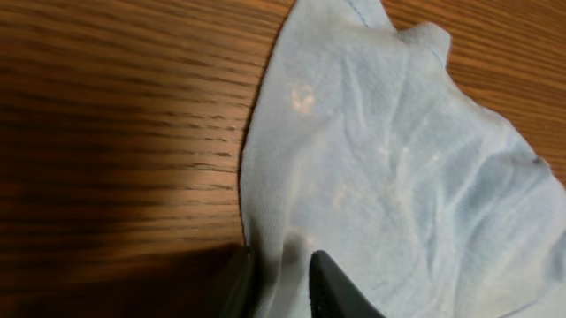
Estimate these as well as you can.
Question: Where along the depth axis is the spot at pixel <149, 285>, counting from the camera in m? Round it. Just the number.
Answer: 0.09

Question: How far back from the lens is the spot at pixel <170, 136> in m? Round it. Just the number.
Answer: 0.09

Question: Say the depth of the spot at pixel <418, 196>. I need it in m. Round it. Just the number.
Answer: 0.12

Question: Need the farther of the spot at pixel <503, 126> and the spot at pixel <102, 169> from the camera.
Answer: spot at pixel <503, 126>

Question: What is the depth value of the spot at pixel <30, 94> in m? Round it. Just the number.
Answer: 0.07

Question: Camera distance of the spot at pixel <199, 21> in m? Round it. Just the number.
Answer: 0.09

